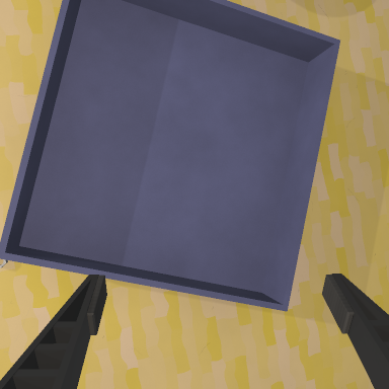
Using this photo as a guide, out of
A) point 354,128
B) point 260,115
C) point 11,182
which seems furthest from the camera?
point 354,128

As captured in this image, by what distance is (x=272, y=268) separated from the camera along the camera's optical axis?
0.971 feet

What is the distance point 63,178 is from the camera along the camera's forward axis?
0.882ft

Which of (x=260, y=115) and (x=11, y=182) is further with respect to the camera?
(x=260, y=115)

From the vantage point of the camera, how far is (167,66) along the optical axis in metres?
0.290

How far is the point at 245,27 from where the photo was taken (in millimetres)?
286

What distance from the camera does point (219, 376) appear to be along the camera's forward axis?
0.296 metres

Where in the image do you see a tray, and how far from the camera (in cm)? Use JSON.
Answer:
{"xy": [173, 148], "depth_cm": 28.9}

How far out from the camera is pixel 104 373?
0.902 ft

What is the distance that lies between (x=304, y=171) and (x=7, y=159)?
0.732ft

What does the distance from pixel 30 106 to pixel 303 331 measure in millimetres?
287

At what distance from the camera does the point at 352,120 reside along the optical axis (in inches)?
13.04

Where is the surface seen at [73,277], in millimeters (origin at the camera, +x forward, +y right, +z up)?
(271, -92, -62)

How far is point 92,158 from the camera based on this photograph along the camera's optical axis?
0.274 meters

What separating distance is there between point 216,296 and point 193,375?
83 mm

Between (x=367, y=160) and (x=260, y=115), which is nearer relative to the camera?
(x=260, y=115)

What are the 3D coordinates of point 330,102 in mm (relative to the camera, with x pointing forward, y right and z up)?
(326, 121, 81)
